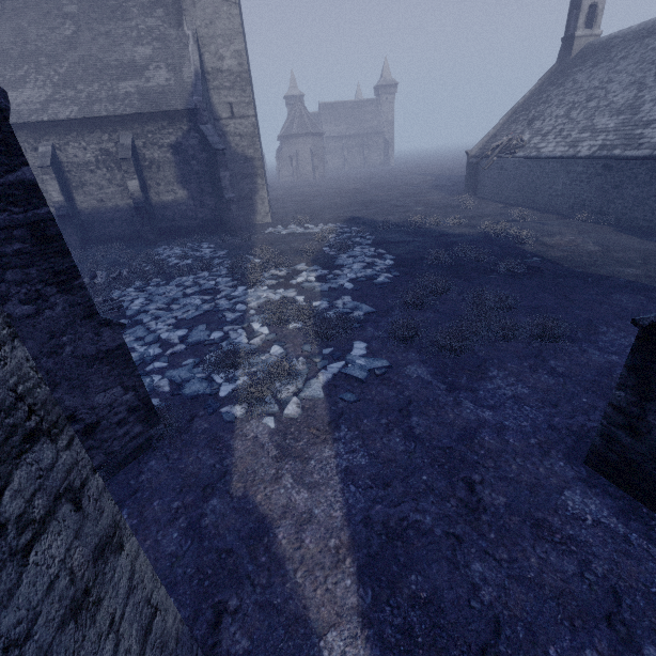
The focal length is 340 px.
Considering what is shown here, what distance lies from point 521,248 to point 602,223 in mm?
5478

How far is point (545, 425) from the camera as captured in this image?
547 cm

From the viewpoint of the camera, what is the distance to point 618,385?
4.13m

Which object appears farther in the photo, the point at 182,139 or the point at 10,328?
the point at 182,139

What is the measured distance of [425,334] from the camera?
25.7ft

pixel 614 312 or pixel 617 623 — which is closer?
pixel 617 623

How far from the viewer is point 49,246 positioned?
4.00 m

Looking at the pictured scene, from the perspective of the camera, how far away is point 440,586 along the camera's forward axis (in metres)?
3.64

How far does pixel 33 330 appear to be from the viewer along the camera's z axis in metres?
4.03

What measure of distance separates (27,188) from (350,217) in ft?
68.8

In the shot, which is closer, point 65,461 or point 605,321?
point 65,461

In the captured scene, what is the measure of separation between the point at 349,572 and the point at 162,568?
2.17 meters

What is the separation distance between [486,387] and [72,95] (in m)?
24.6

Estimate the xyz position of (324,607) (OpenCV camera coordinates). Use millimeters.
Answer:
(-41, 2854, 3546)

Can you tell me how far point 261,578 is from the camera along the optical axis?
151 inches

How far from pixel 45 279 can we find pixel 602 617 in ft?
22.6

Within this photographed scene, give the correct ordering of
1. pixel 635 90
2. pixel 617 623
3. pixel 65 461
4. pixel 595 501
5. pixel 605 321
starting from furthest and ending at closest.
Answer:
1. pixel 635 90
2. pixel 605 321
3. pixel 595 501
4. pixel 617 623
5. pixel 65 461

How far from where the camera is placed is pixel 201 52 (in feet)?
63.7

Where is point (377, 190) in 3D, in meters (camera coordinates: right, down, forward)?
(5.21, -14.51, 35.87)

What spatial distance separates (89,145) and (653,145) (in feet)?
89.3

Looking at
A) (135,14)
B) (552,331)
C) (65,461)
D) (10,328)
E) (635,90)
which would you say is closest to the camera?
(10,328)

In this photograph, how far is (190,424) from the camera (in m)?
6.12

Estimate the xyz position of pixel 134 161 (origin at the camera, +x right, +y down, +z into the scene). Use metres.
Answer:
(-10.79, -9.25, 18.71)
